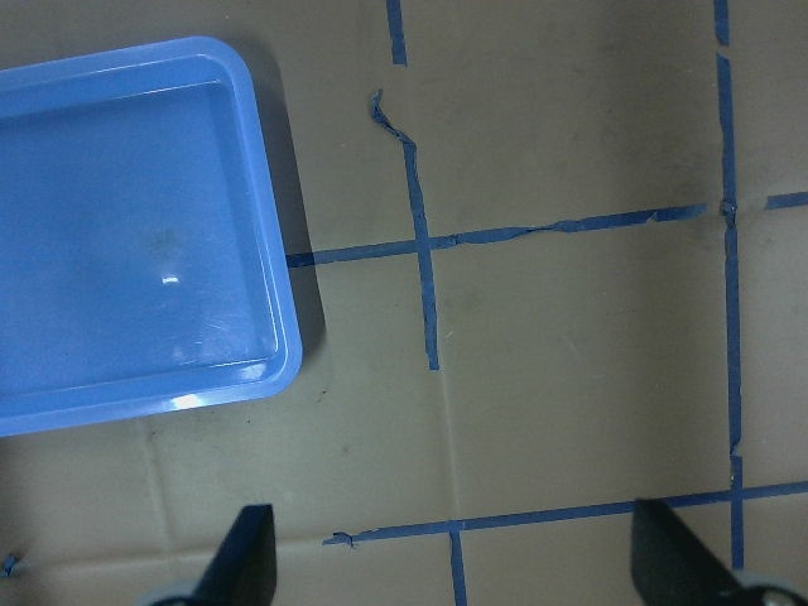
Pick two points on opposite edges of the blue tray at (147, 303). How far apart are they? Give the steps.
Physical span ≈ 26.2 cm
Opposite edges: (99, 54), (154, 412)
Span in the image = √((154 − 99)² + (412 − 54)²) = 362 px
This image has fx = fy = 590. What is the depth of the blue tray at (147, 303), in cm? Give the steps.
Depth = focal length × physical span ÷ span in the image = 590 × 26.2 ÷ 362 = 42.7 cm
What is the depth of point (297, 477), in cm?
49.2
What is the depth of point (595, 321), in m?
0.47
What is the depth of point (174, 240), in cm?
46.0
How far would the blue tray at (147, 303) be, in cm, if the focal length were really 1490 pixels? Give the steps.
Depth = focal length × physical span ÷ span in the image = 1490 × 26.2 ÷ 362 = 107.8 cm
